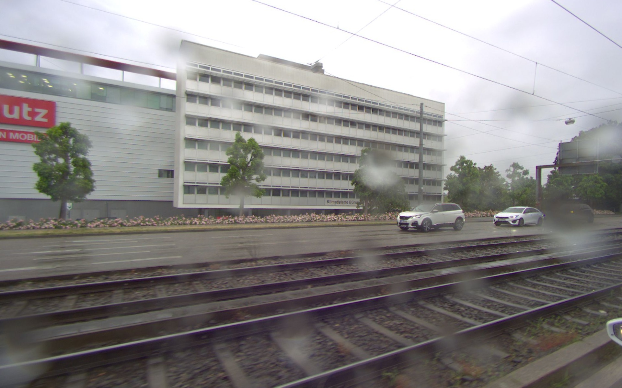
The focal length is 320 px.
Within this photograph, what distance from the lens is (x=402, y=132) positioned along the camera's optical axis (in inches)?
2769

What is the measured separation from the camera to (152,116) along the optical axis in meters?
61.8

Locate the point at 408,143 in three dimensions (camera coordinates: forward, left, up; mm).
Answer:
(71438, -21222, 11342)

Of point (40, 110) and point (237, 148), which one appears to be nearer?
point (237, 148)

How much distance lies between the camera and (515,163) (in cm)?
4149

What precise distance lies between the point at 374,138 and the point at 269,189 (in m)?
25.6

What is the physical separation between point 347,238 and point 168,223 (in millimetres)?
11723

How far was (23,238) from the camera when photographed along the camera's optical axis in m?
12.5

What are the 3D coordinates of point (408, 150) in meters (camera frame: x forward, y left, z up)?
(71.46, -21.24, 9.94)

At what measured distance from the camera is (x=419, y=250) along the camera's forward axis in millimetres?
9880

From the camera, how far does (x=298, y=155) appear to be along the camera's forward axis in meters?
58.1

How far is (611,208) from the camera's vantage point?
182ft

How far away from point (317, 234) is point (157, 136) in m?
58.5

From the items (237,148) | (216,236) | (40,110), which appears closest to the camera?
(216,236)

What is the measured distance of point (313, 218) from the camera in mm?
23141

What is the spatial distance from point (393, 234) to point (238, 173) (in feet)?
46.0

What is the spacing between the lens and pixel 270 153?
183 feet

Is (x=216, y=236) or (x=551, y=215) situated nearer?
(x=216, y=236)

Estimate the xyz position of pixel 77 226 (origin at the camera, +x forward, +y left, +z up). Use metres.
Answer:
(17.22, 12.73, -1.54)

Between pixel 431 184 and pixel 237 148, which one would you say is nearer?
pixel 237 148

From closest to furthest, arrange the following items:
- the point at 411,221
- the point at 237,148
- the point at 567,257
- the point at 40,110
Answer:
the point at 567,257 < the point at 411,221 < the point at 237,148 < the point at 40,110

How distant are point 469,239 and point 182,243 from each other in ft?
35.2

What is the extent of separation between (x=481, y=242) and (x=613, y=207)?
64.2 meters
